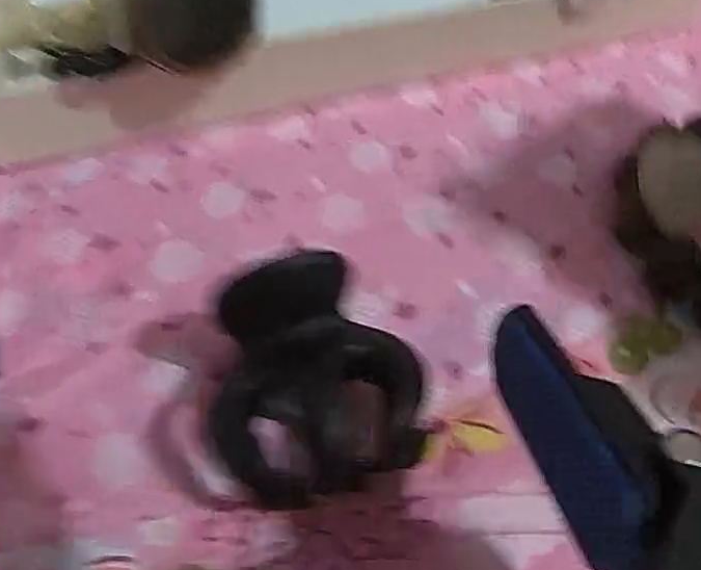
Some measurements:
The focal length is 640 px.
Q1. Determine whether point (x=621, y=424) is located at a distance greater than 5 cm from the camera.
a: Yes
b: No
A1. a: Yes

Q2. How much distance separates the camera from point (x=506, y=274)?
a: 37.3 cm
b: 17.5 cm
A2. b: 17.5 cm

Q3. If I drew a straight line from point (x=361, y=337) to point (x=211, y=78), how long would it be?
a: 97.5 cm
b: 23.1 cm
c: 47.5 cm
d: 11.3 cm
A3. d: 11.3 cm

